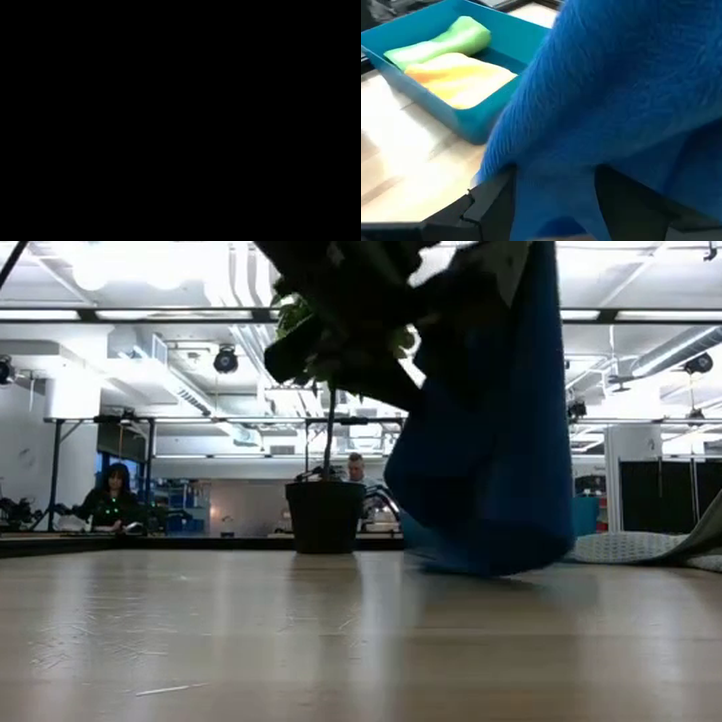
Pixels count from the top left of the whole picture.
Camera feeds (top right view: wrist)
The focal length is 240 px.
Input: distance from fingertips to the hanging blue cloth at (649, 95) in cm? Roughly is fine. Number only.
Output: 5
